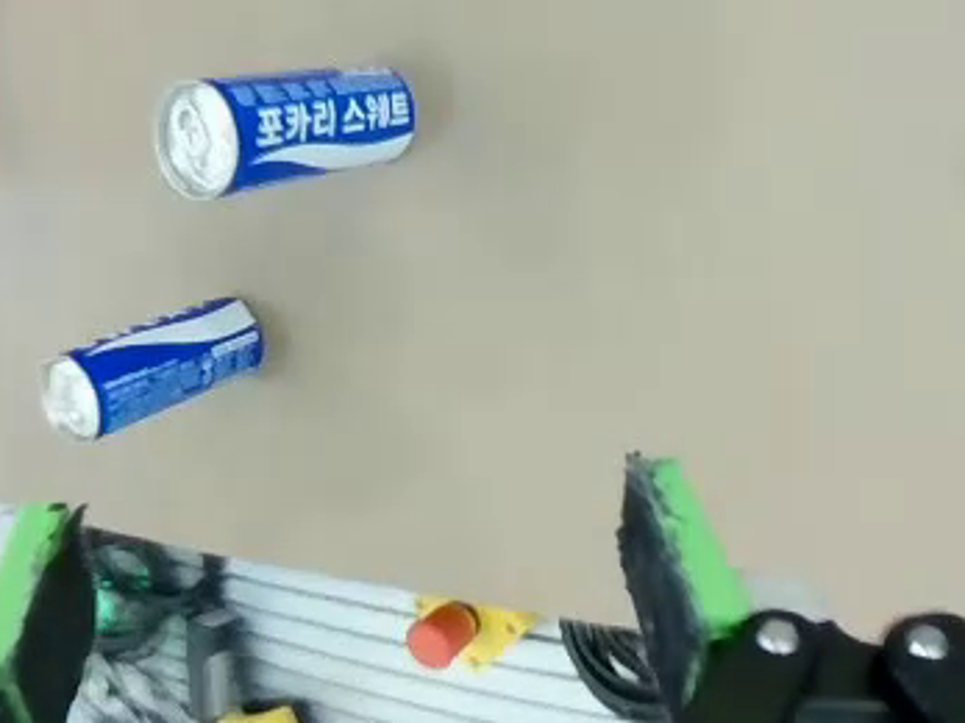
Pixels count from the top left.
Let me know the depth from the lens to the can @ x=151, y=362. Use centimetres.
about 54.5 cm
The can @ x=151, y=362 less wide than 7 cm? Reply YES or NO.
YES
